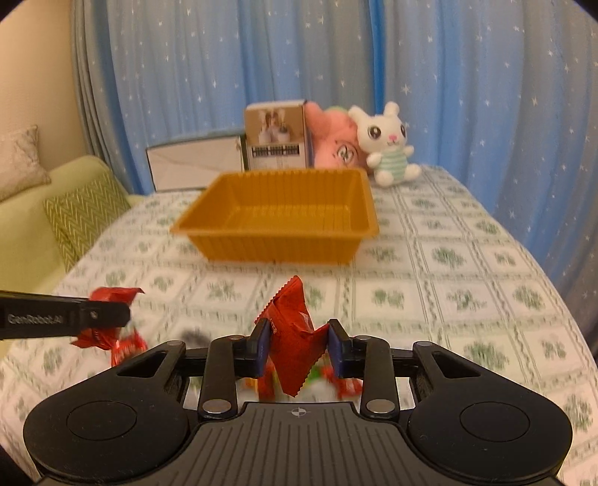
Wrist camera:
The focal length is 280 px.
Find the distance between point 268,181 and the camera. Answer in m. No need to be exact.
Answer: About 0.49 m.
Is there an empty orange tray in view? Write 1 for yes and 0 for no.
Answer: 1
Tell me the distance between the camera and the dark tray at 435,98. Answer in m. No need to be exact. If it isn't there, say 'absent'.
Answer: absent
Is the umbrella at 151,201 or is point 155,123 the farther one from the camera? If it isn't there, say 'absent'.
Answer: absent
